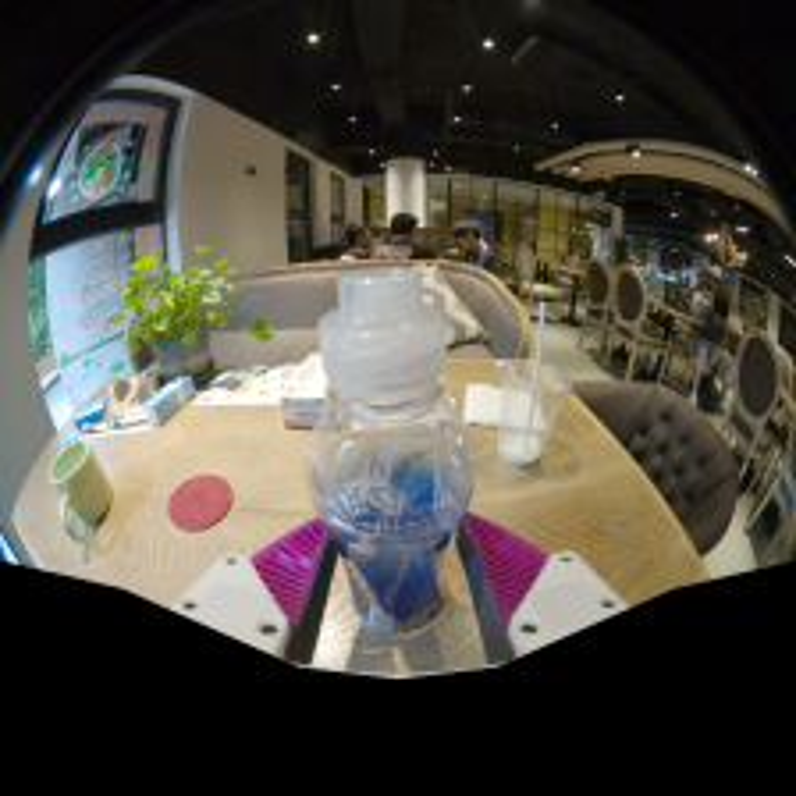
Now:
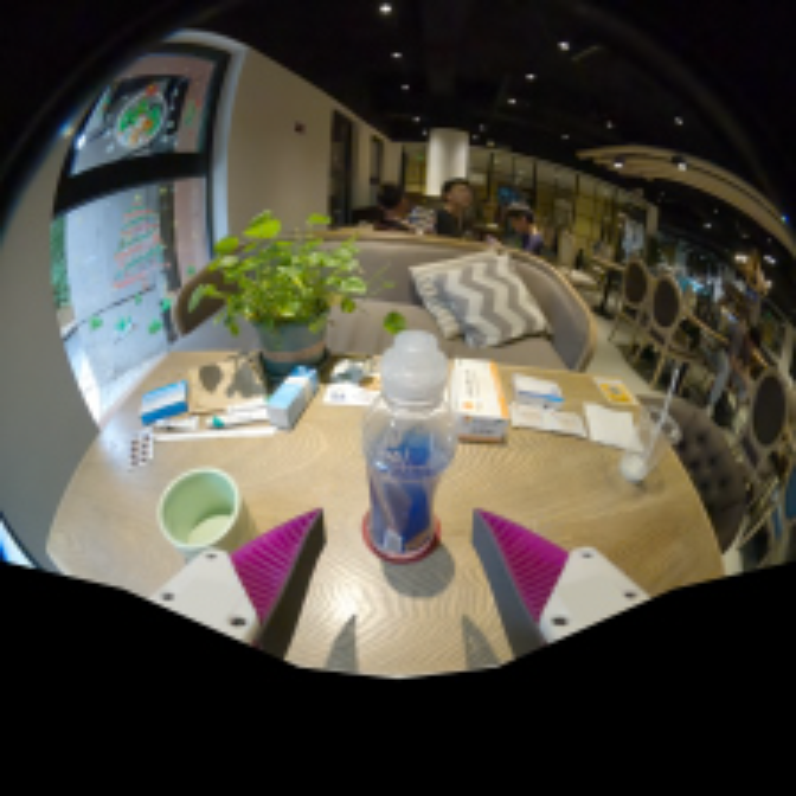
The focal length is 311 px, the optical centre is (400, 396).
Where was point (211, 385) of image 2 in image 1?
[122, 397]
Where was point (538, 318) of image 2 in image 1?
[470, 324]
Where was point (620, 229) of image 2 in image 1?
[587, 238]
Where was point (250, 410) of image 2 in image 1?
[139, 413]
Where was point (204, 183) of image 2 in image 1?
[159, 230]
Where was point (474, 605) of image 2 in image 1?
hidden
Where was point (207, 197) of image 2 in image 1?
[163, 244]
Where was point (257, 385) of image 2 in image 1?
[151, 394]
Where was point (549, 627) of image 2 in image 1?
on the gripper
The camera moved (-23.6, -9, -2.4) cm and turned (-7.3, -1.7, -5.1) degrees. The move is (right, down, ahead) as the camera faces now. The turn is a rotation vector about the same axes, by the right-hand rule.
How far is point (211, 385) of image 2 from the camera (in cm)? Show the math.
In image 1: (122, 397)
Lens distortion: too large to triangulate
Depth by eye ~ 49.2 cm
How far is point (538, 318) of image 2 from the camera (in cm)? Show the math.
In image 1: (470, 324)
Lens distortion: too large to triangulate
Depth by eye ~ 123.2 cm
